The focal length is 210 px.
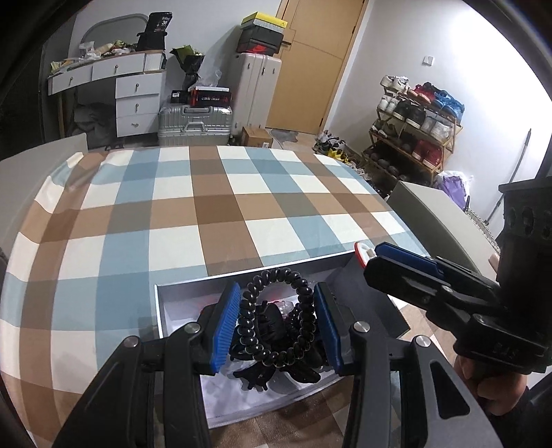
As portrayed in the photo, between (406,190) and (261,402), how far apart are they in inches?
20.65

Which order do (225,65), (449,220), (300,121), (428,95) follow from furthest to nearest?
(300,121) → (225,65) → (428,95) → (449,220)

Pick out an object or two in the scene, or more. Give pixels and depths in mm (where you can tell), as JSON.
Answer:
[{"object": "black coil bracelet", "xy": [276, 319]}, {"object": "open grey box", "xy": [179, 293], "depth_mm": 137}]

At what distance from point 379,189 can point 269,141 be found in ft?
2.840

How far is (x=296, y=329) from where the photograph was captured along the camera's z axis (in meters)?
0.145

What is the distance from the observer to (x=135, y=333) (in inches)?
5.68

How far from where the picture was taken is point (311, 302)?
0.382 ft

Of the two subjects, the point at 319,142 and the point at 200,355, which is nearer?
the point at 200,355

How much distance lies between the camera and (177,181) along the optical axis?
1.026 feet

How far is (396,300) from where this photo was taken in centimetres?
24.6

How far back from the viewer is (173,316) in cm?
15.5

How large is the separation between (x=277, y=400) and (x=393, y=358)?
0.407 ft

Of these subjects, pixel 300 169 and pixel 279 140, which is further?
pixel 279 140

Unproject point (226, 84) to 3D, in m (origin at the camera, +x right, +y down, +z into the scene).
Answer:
(-0.418, -1.264, 1.419)

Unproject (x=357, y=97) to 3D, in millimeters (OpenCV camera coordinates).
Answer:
(843, -1442, 1749)

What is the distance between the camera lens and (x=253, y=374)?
142mm

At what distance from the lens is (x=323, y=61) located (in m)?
1.591

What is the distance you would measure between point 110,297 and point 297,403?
201 millimetres
